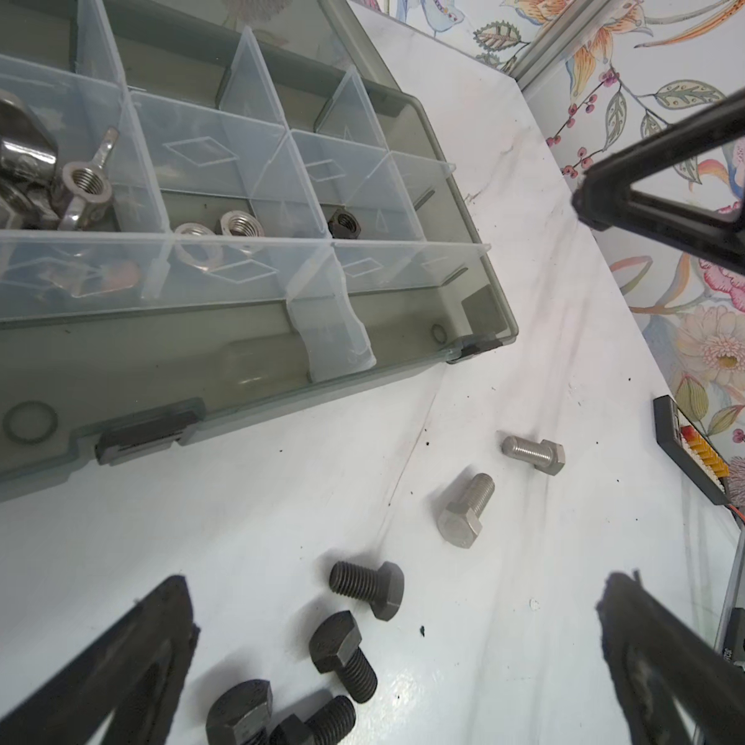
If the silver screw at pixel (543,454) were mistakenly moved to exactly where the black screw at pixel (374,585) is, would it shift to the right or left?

Left.

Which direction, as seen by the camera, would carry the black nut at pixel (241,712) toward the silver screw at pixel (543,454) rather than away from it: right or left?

Right.

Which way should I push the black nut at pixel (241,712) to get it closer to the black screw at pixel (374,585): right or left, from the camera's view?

Right.

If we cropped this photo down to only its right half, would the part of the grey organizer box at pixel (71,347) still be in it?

No.

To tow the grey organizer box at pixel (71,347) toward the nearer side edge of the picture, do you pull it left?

Yes.

